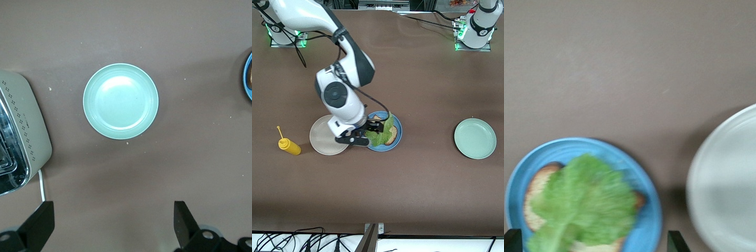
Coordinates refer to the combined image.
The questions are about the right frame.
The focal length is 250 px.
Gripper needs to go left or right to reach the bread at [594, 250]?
Left.
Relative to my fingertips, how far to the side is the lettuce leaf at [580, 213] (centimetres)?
2.5 centimetres to the left.
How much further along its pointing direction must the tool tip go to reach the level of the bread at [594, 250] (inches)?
Roughly 5.3 inches.
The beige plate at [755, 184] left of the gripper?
No.
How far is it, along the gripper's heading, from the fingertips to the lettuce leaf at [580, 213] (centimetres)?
Roughly 11.0 centimetres.
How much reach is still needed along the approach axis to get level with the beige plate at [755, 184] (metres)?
Roughly 0.111 metres.
